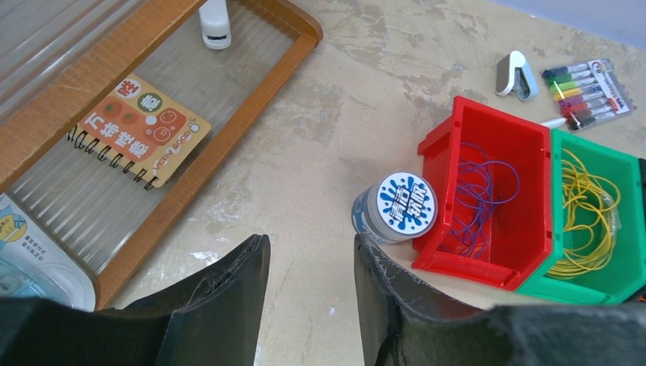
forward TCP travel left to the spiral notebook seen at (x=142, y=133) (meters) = 0.160
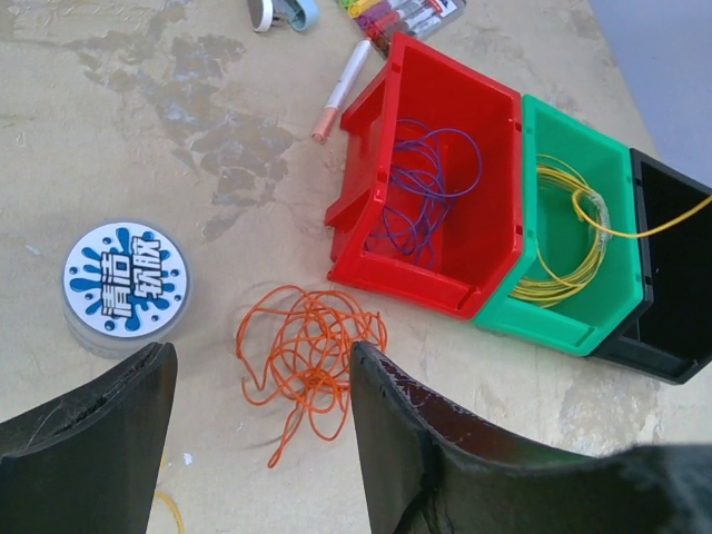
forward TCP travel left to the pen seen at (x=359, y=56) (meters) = 0.338
